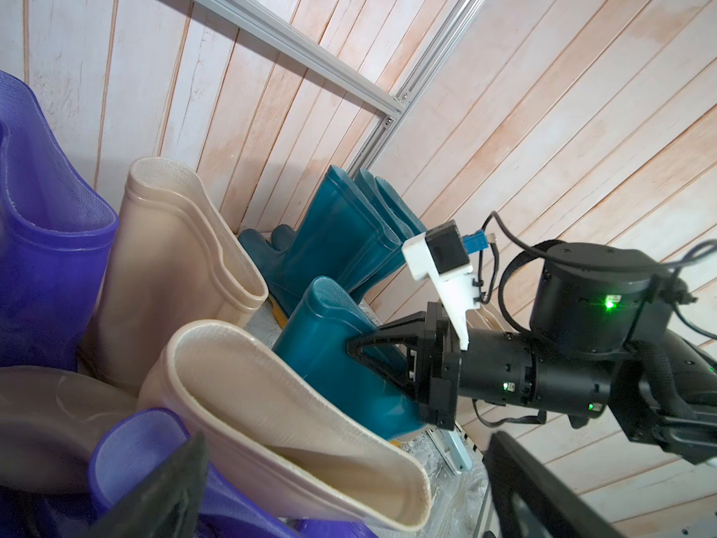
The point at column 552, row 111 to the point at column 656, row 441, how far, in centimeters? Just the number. 57.6
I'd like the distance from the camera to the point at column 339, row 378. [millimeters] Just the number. 286
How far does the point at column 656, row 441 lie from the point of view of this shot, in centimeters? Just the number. 21.9
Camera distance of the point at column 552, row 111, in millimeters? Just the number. 602
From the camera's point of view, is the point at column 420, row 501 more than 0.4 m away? No.
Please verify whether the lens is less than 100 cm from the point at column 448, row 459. Yes.
